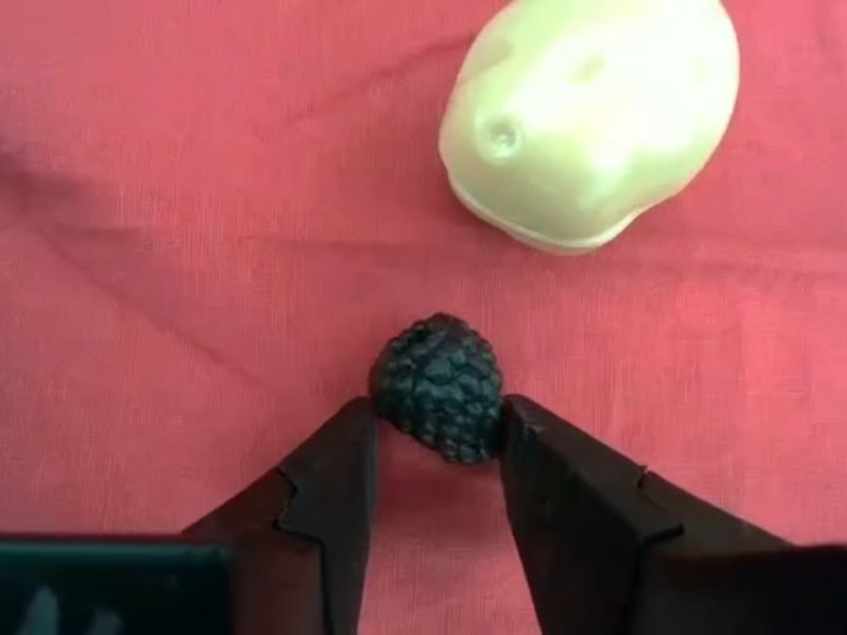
To slide the potato toward the dark berry, which way do I push it, left or right, from the camera's view?
left
Is it accurate to tell a viewer of this photo that the dark berry sits on the left side of the potato?
yes
Viewing this photo on a small screen that starts at the top and scrolls down, which of the potato or the dark berry comes into view last?
the dark berry
